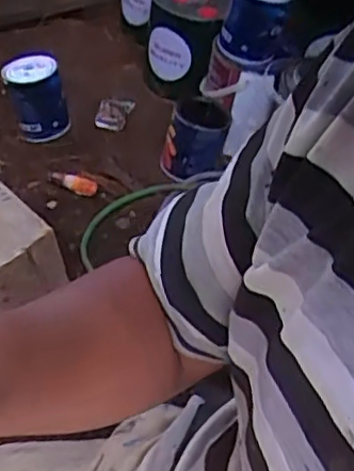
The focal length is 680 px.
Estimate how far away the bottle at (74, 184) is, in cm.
121.6
